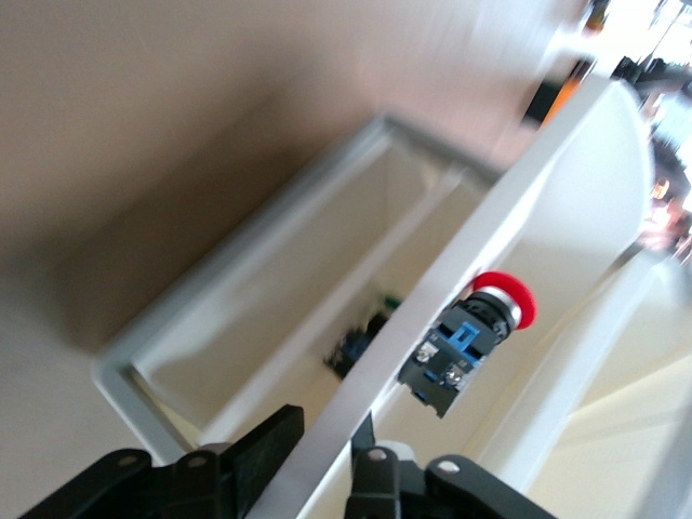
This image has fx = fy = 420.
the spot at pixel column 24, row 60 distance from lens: 5.7 inches.
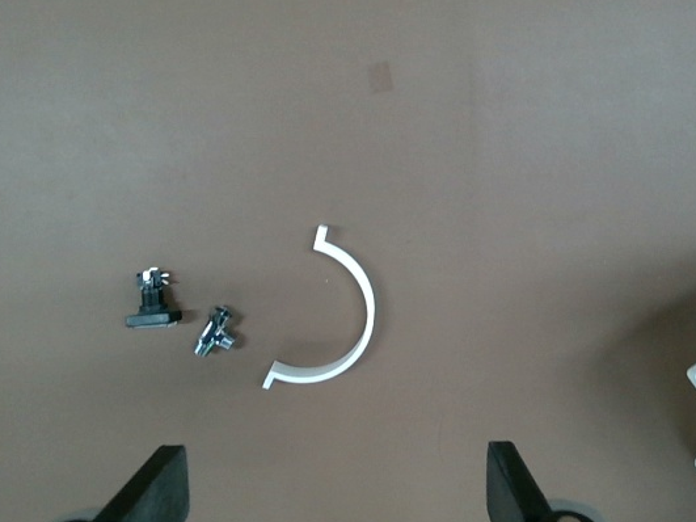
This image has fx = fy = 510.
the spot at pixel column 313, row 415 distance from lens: 23.4 inches.
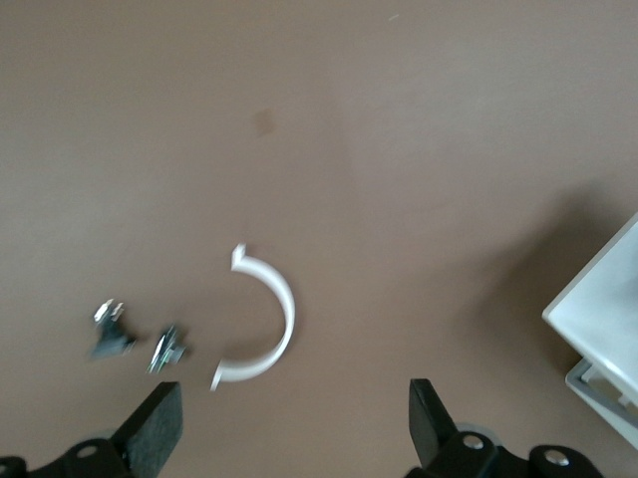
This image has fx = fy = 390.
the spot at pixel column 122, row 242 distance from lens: 20.2 inches.
